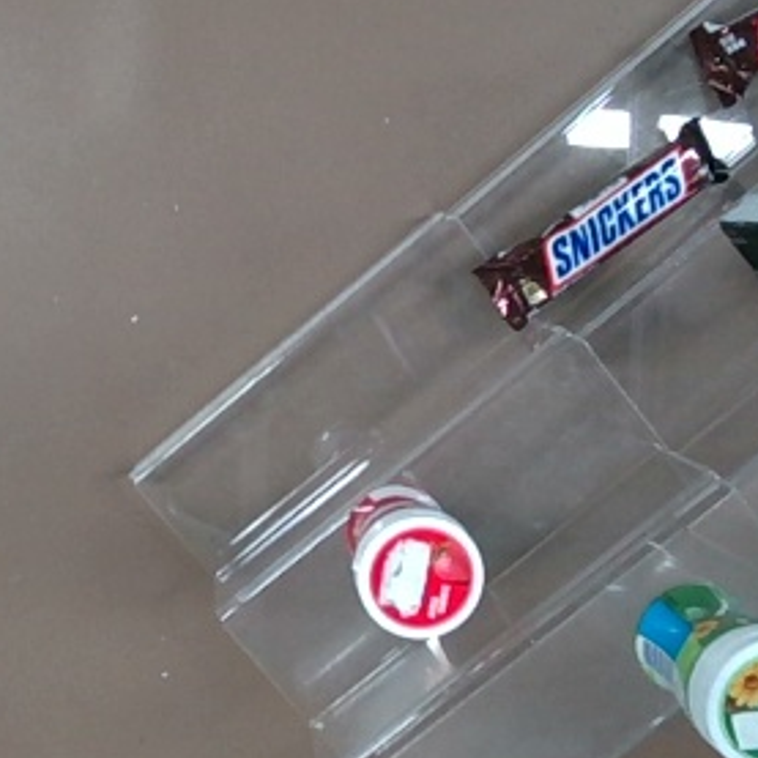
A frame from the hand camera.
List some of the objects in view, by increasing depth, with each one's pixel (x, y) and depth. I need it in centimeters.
- white jar with red lid label: [417, 570], 41.2 cm
- brown candy bar: [660, 184], 50.9 cm

